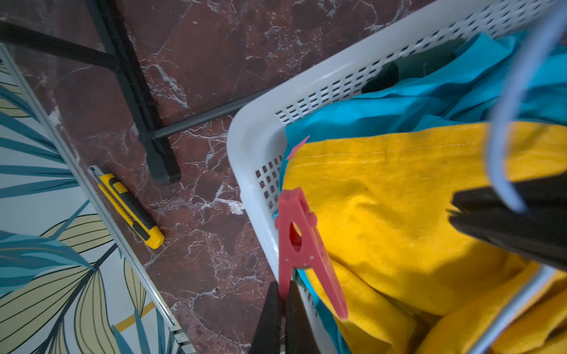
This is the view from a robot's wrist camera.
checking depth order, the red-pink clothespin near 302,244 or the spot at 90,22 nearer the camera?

Should be the red-pink clothespin near 302,244.

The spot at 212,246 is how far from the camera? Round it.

Roughly 33 cm.

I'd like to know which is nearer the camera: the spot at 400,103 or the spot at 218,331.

The spot at 400,103, by the look of it.

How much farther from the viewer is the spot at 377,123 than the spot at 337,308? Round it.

The gap is 9 cm.

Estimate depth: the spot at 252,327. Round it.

Looks like 35 cm.

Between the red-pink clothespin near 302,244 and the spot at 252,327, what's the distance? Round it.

About 36 cm, straight-line.

